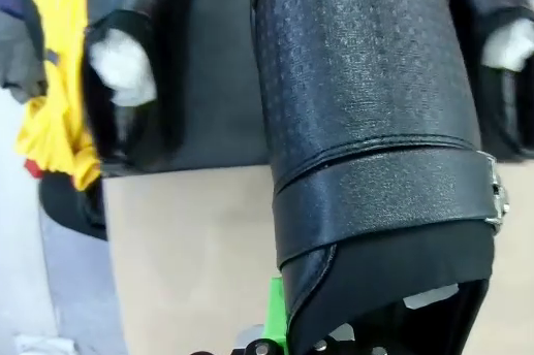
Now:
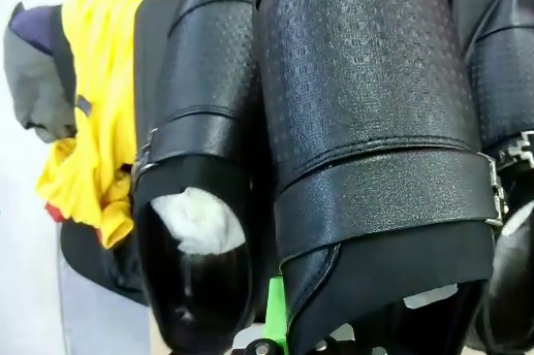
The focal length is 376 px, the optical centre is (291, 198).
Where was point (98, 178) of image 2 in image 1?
[68, 123]
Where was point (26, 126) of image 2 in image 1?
[3, 86]
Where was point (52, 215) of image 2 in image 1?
[30, 171]
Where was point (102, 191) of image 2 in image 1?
[73, 136]
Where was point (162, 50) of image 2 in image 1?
out of view
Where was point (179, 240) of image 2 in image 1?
[111, 93]
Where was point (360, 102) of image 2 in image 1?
moved
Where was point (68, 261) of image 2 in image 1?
[47, 213]
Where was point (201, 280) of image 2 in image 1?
[130, 128]
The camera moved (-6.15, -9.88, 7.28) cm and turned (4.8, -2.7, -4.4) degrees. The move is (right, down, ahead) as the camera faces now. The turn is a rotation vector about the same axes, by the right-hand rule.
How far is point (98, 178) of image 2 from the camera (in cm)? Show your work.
Match in image 1: (68, 123)
Lens distortion: too large to triangulate
Estimated depth ≈ 67.0 cm
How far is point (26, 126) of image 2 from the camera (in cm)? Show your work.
Match in image 1: (3, 86)
Lens distortion: too large to triangulate
Estimated depth ≈ 62.1 cm
